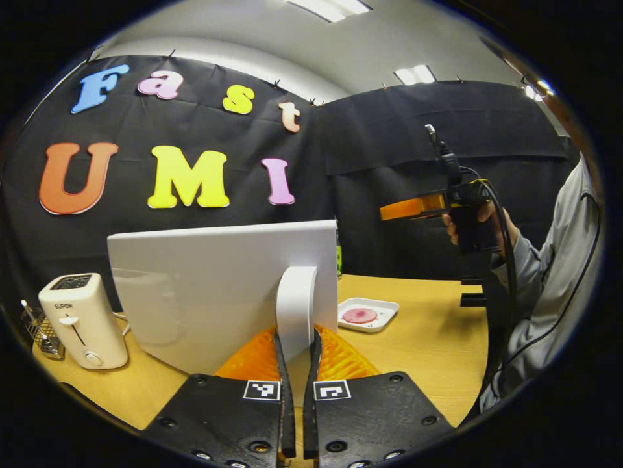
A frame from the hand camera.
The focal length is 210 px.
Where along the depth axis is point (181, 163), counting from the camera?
63.2 centimetres
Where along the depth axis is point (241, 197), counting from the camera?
83.0 centimetres
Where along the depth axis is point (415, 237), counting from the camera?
102.8 centimetres
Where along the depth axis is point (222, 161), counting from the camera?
77.5 centimetres
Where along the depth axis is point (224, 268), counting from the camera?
14.3 centimetres
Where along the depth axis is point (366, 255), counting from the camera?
117.8 centimetres
